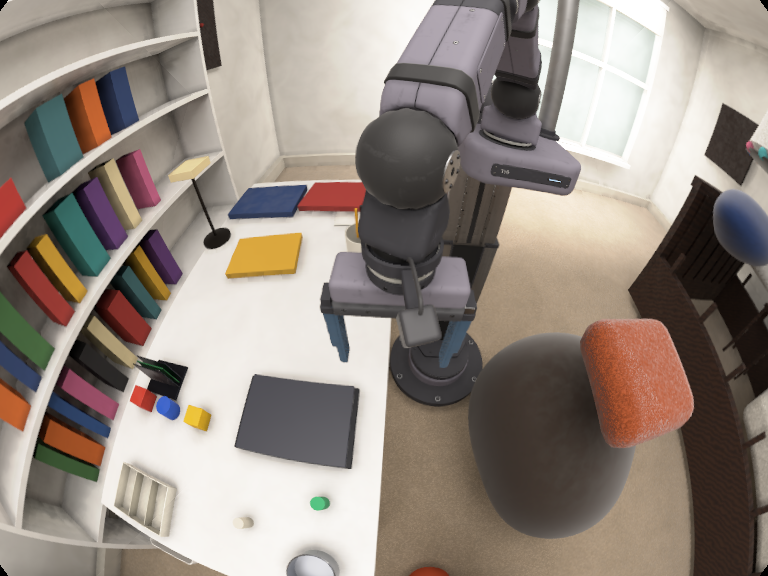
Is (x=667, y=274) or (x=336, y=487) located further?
(x=667, y=274)

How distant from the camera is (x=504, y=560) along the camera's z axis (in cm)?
74.4

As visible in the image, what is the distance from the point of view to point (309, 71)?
88.01 inches

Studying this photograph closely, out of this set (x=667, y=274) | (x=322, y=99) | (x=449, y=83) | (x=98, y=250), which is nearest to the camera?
(x=449, y=83)

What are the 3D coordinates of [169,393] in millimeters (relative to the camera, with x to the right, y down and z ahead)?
(-556, 273, 558)

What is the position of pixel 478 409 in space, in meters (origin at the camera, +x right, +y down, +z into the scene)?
(0.318, 0.409, 0.865)

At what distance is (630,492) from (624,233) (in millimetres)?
2613

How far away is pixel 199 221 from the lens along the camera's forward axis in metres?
1.546

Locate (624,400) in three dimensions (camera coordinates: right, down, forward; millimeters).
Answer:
(513, 240, 422)

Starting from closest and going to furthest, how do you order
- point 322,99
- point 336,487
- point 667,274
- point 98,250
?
1. point 336,487
2. point 98,250
3. point 667,274
4. point 322,99

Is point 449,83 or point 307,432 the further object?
point 307,432

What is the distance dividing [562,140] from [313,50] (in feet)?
9.044

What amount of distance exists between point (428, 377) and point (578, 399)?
715 millimetres

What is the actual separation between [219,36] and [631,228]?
4478mm

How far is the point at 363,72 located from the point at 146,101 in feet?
6.752

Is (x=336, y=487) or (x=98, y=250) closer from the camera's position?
(x=336, y=487)

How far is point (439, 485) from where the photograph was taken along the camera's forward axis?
1018 millimetres

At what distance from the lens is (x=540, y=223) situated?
2.297 m

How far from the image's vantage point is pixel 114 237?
75.7cm

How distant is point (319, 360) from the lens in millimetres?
658

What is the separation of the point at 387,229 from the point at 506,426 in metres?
0.797

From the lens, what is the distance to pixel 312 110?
2.571m

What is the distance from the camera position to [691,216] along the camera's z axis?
3.435ft
